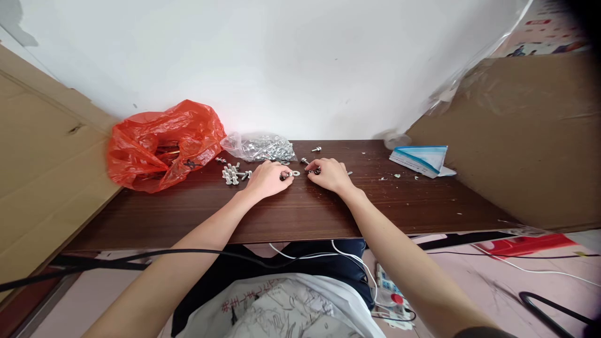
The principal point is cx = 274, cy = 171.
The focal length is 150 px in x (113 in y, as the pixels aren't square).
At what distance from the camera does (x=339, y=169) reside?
1.014 feet

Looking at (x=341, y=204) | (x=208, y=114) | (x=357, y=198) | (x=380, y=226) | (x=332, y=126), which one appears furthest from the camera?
(x=332, y=126)

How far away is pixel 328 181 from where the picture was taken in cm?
29.6

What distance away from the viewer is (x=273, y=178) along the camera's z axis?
0.938 ft

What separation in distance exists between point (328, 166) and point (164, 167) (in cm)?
37.2

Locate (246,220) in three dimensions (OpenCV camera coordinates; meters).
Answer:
(-0.050, 0.118, 0.272)

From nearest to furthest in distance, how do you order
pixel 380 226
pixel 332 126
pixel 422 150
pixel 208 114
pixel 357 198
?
pixel 380 226 < pixel 357 198 < pixel 208 114 < pixel 422 150 < pixel 332 126

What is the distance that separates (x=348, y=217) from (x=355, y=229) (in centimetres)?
2.7

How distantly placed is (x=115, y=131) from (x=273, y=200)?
35.8cm

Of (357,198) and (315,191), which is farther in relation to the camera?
(315,191)

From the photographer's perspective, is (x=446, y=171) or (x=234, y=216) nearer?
(x=234, y=216)

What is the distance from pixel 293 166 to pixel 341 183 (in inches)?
5.77

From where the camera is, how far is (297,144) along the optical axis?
19.54 inches

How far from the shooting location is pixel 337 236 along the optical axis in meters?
0.26

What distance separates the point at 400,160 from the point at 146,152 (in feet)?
2.09

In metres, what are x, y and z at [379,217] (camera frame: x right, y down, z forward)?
(0.167, 0.098, 0.240)

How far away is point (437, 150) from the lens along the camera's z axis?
0.37 meters

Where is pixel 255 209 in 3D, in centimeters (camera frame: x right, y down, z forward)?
(-3.7, 9.7, 29.0)

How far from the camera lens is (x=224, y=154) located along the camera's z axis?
1.386ft

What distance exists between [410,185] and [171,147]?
651 mm

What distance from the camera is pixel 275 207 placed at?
11.58 inches

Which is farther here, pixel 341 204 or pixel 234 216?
pixel 341 204

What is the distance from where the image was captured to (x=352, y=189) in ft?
0.91
